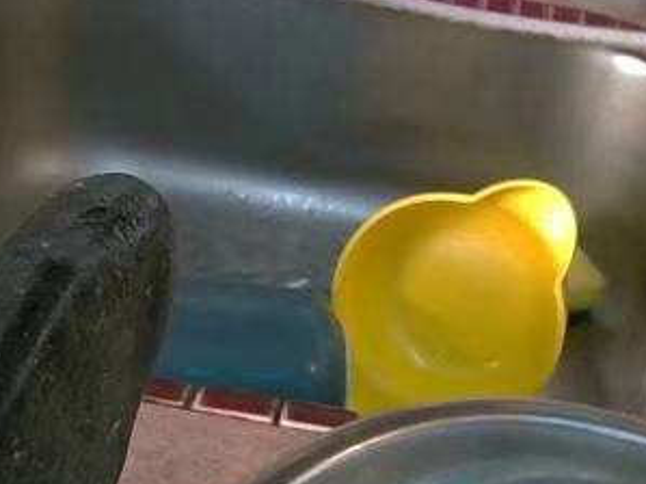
sensor-to-point at (x=372, y=286) distance ... 42 centimetres
farther item, the point at (x=575, y=428) vs the point at (x=243, y=396) ... the point at (x=243, y=396)
measured depth of the point at (x=621, y=275) ... 49 centimetres
